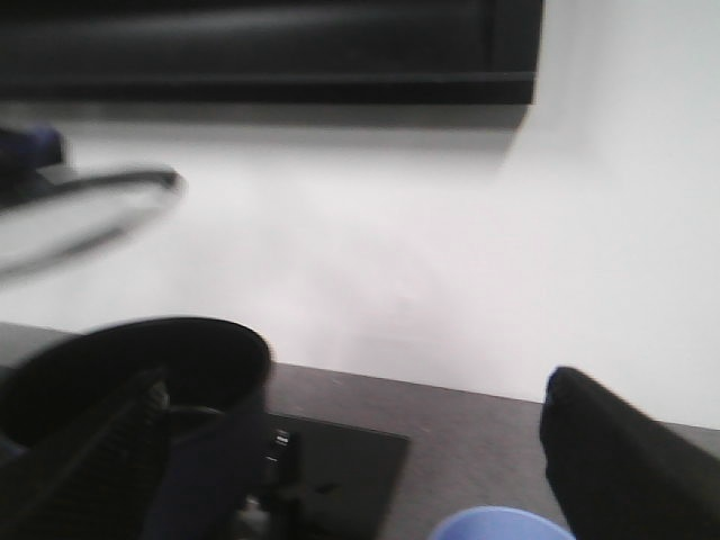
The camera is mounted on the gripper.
Question: teleop check: sideways distance from claw to the pale blue cup?
Answer: 6.8cm right

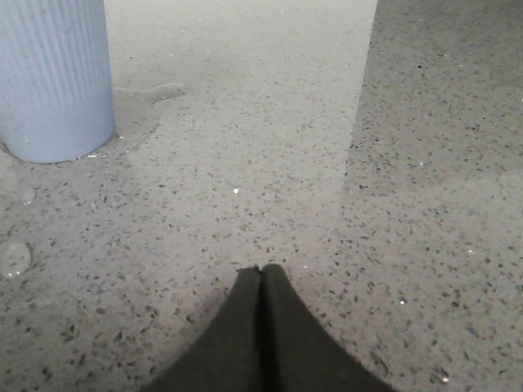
Question: teleop check: sideways distance from claw to the pale blue ribbed cup?
Answer: 10.0cm left

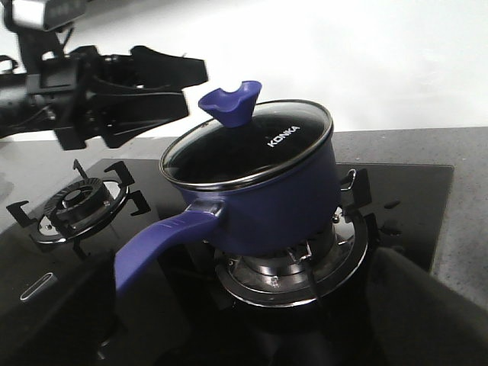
Question: teleop check: sideways distance from claw to the pot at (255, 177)?
Answer: 0.6cm right

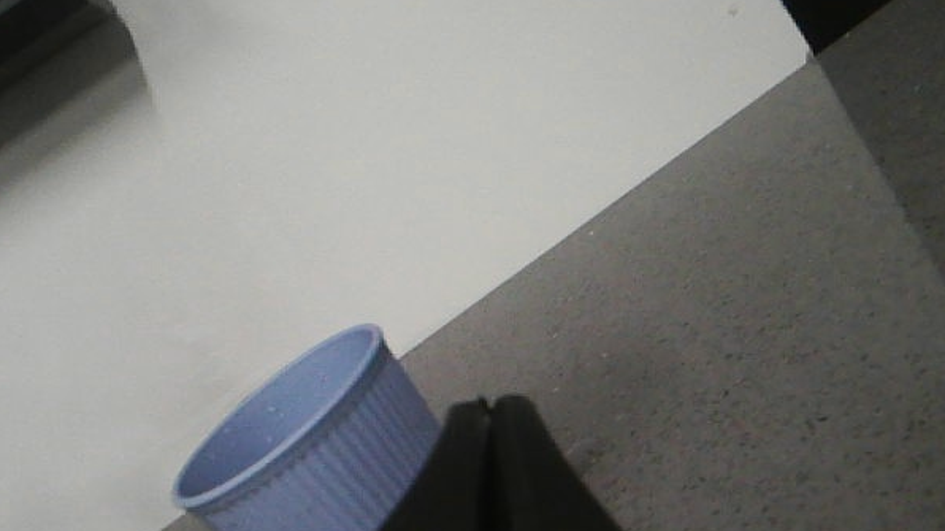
Question: teleop check: sideways distance from claw to the pale blue ribbed cup?
Answer: 6.0cm left

